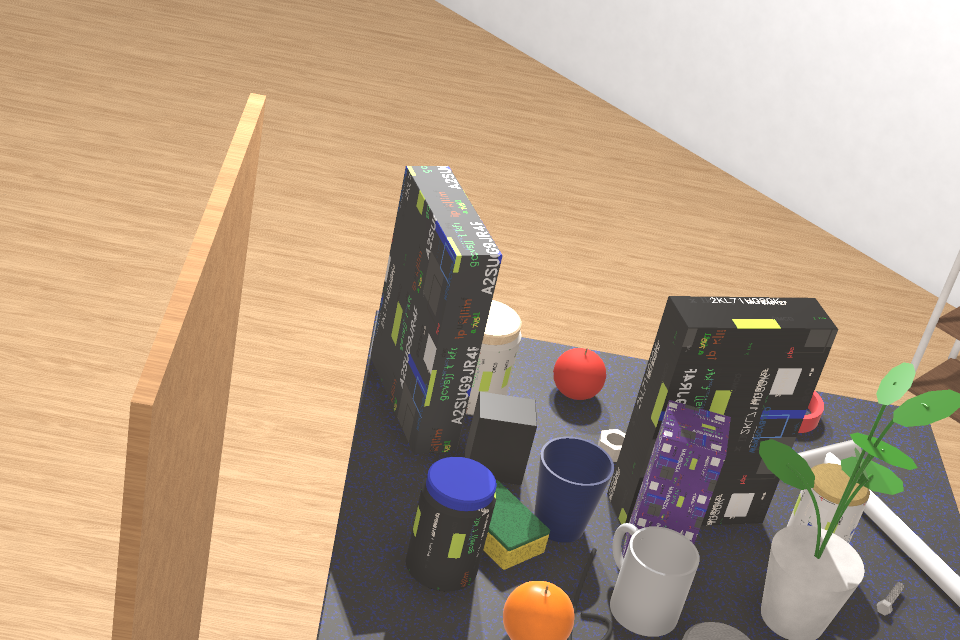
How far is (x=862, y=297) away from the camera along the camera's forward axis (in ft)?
14.007

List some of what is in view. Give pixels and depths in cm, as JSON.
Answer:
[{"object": "bolt", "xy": [889, 600], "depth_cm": 178.7}, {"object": "hammer", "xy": [892, 523], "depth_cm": 188.9}]

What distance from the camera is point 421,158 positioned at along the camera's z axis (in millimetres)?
4446

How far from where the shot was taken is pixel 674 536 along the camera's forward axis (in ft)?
5.552

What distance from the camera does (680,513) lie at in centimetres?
169.8

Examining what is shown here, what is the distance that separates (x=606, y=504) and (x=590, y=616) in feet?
0.654

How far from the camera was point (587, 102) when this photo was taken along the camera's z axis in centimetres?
496.9

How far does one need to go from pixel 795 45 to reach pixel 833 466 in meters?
2.842

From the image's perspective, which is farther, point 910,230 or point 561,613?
point 910,230

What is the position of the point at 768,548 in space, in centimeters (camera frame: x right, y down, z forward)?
(34.5, 27.3, 184.1)

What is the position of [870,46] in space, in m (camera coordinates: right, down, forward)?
(1.084, -0.759, 4.272)

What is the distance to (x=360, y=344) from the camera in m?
3.634

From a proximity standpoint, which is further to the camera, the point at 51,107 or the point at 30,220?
the point at 51,107

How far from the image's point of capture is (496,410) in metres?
1.809

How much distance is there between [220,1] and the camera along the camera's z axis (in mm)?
5071

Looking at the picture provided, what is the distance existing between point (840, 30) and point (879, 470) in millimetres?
2871

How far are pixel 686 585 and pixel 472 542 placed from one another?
0.235 metres

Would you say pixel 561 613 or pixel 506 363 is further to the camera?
pixel 506 363
